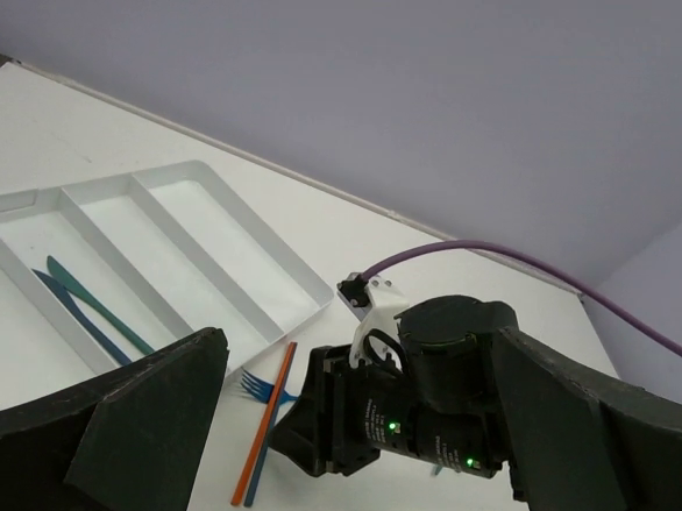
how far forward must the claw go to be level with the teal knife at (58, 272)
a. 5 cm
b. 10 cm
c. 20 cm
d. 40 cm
c.

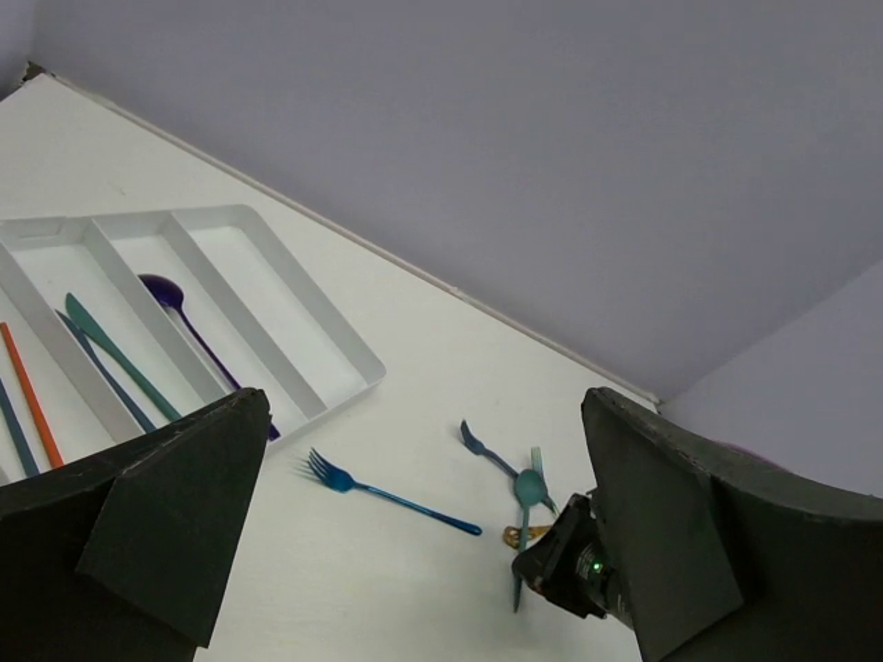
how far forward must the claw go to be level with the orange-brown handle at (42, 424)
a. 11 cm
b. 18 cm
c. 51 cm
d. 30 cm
a.

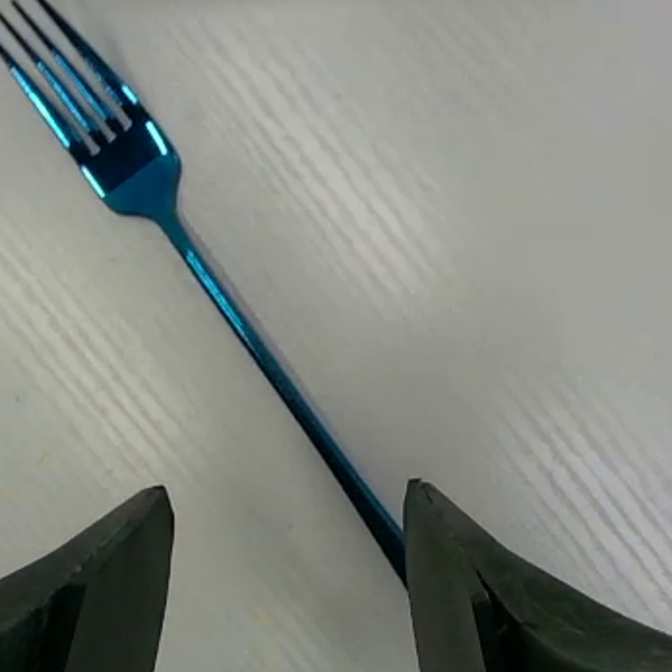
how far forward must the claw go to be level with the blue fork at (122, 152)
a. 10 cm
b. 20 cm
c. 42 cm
a.

